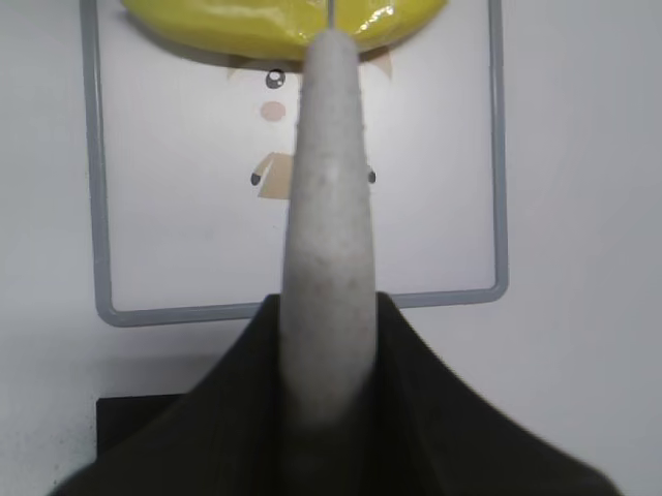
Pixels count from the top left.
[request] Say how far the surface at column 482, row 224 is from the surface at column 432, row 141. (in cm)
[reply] It comes to 5.4 cm.
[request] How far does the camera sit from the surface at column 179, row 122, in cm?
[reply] About 26.0 cm.
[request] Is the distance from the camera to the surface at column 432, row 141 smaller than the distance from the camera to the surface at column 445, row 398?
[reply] Nope
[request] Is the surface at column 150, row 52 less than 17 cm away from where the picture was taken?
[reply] Nope
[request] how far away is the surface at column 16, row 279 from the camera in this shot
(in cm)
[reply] The surface at column 16, row 279 sits about 25.5 cm away.
